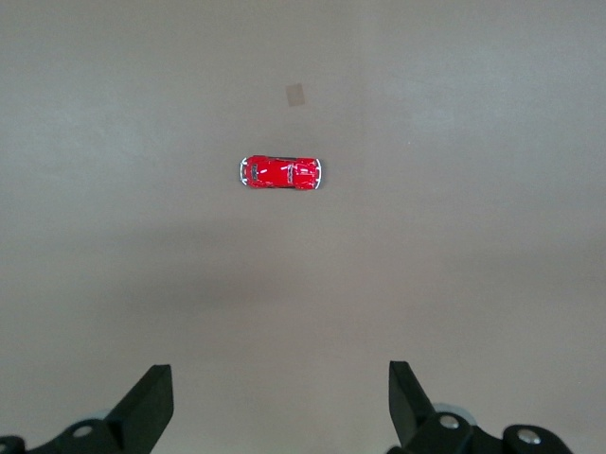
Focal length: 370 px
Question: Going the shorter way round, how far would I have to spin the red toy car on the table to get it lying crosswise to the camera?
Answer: 2 deg.

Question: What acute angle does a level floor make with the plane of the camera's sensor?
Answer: 12 deg.

